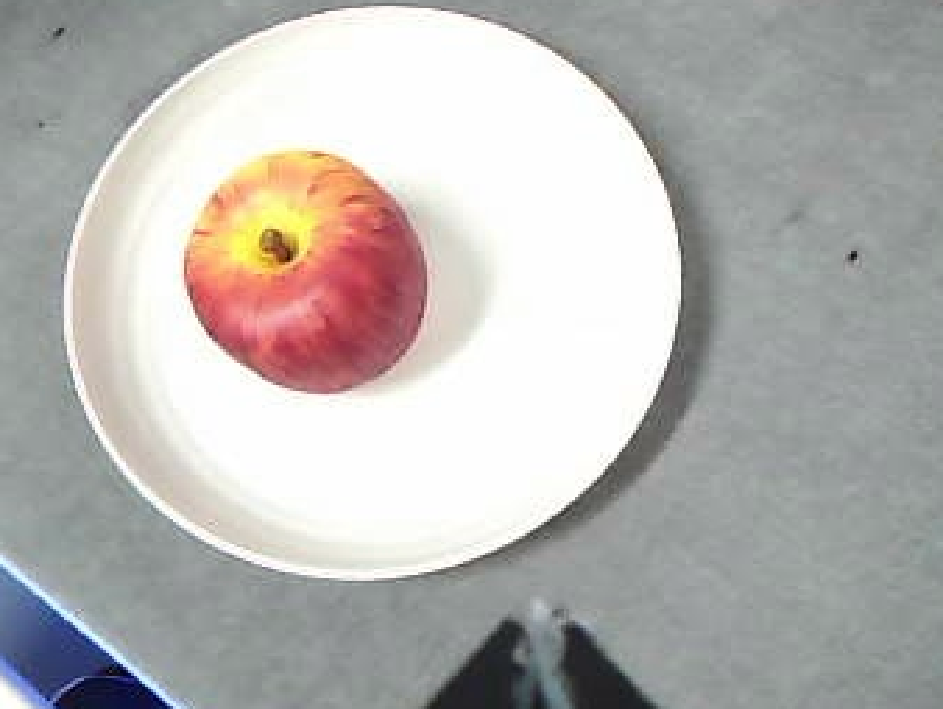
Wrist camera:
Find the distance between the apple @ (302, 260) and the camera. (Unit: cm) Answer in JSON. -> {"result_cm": 36.9}
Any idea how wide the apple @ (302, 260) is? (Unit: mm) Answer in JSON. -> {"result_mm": 74}
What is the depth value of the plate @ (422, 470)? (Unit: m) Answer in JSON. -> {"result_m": 0.408}
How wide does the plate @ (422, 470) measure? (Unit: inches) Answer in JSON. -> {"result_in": 8.0}
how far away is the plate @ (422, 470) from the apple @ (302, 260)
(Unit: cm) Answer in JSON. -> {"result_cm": 8.1}
